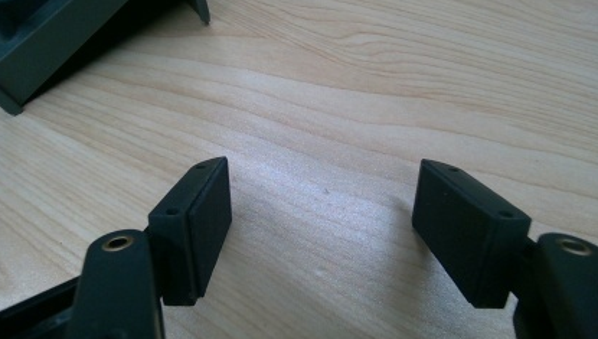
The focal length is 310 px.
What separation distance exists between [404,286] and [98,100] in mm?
140

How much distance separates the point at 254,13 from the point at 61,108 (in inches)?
3.89

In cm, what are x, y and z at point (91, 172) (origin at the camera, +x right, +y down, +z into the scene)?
(-7.7, 0.1, 11.6)

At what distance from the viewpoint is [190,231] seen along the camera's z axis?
65 mm

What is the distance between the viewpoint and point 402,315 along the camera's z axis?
94 millimetres

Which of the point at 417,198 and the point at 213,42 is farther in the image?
the point at 213,42

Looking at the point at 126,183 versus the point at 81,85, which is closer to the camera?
the point at 126,183

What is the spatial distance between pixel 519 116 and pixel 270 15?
125 millimetres

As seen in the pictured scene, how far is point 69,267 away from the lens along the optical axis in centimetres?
10.0

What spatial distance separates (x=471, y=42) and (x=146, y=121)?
154mm

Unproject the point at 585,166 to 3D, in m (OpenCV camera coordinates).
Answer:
(0.110, -0.001, 0.120)

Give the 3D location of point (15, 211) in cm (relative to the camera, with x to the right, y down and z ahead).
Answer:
(-9.9, 1.5, 10.8)

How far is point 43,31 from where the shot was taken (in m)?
0.12

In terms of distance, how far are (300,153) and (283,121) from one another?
0.02m

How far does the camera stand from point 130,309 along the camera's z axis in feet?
0.15

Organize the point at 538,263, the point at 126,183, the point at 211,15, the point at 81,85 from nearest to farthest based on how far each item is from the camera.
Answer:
1. the point at 538,263
2. the point at 126,183
3. the point at 81,85
4. the point at 211,15

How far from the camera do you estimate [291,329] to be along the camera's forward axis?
9.2cm

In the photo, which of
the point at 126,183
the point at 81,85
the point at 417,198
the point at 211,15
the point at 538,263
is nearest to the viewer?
the point at 538,263

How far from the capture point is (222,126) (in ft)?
0.41

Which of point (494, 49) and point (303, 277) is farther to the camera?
point (494, 49)

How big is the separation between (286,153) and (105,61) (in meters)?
0.10

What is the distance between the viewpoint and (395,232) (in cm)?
10.6

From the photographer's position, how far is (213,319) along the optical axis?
3.65 inches
